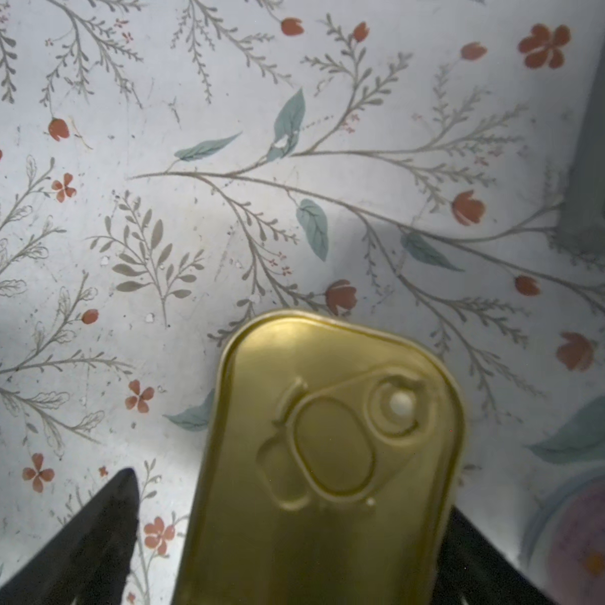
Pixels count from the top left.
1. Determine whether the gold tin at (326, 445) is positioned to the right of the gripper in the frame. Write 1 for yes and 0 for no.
1
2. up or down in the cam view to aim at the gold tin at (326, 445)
To aim directly at the gold tin at (326, 445), the end effector must shift, in its own camera frame, up.
